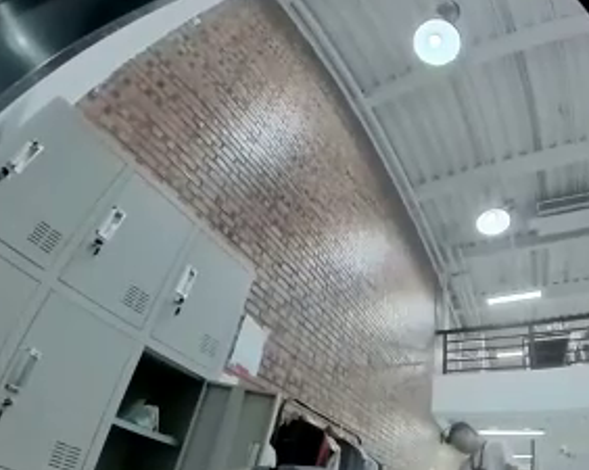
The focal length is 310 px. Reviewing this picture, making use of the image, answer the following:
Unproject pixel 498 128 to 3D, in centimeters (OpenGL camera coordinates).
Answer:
(284.0, 157.3, -414.5)

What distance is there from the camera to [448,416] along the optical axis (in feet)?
12.662

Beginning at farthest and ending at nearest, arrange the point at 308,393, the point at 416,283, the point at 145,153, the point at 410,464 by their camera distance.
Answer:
the point at 416,283, the point at 410,464, the point at 308,393, the point at 145,153

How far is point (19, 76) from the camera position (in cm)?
52.0

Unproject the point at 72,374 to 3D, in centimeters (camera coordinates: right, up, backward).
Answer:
(-52.0, -31.1, -57.8)

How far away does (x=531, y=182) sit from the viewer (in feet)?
14.656

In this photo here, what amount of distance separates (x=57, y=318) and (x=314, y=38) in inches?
165.76

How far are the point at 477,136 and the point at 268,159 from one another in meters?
3.558

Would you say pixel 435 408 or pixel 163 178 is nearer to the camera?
pixel 163 178

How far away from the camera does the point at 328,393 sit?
2.071 m

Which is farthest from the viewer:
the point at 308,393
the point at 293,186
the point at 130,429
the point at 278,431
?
the point at 293,186

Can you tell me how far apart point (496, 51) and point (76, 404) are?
4.863 m

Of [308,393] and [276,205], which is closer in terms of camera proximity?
[308,393]

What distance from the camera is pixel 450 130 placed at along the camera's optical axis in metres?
4.348

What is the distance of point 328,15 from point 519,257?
4902mm

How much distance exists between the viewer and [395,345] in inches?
129.54

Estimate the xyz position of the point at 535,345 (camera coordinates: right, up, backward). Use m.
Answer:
(3.606, -1.450, -3.931)

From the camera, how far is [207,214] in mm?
1663

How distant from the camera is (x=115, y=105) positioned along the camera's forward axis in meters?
1.396

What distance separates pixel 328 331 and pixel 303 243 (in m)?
0.682

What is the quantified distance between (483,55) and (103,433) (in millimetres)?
4833

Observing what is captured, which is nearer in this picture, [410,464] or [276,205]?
[276,205]

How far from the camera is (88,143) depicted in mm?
804
